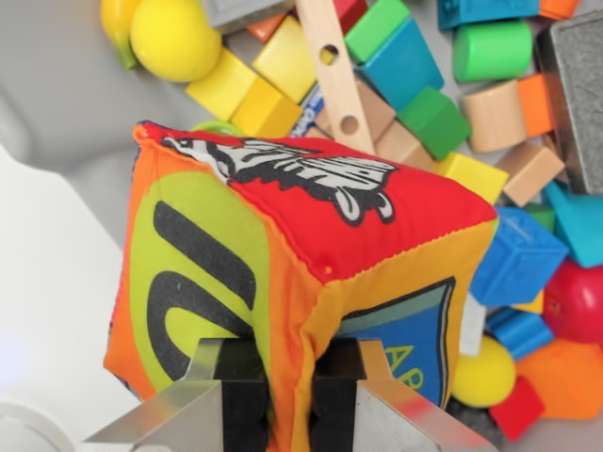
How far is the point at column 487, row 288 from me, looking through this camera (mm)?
About 353 mm
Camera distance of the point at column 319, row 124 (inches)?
About 14.8 in
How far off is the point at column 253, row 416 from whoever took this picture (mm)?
About 96 mm
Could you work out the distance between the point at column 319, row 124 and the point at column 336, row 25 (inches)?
About 2.9 in
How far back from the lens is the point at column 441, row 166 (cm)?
About 38.4 cm
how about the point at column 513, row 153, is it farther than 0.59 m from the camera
No
